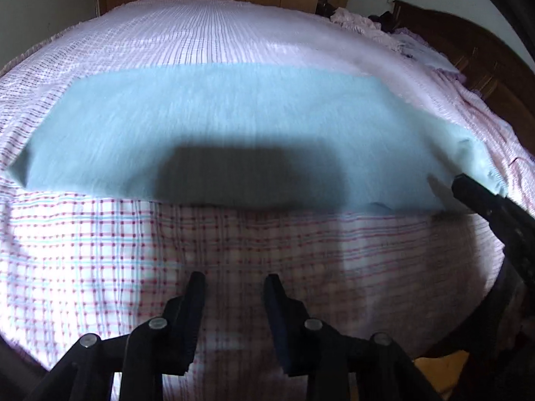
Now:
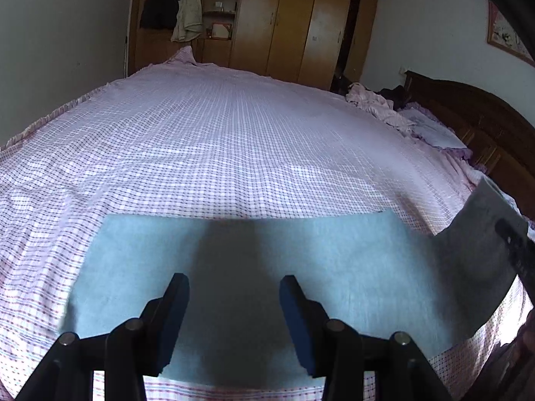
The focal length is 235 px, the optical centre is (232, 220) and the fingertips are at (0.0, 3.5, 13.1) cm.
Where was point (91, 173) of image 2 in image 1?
[64, 72]
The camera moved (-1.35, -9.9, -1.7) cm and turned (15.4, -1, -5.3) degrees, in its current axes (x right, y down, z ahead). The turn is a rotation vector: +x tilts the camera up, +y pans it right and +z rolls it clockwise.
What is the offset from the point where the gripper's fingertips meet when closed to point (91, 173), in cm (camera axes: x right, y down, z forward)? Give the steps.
Same point in image 1: (64, 72)
Lens distortion: too large to triangulate
Depth ~ 28.0 cm
Right of the camera ~ -19.7 cm
Down from the camera ~ -6.5 cm
Offset = (right, down, depth) - fingertips = (-19.7, -6.5, 28.0) - (0.0, 3.5, 13.1) = (-19.7, -10.0, 14.9) cm
Between the fingers? no
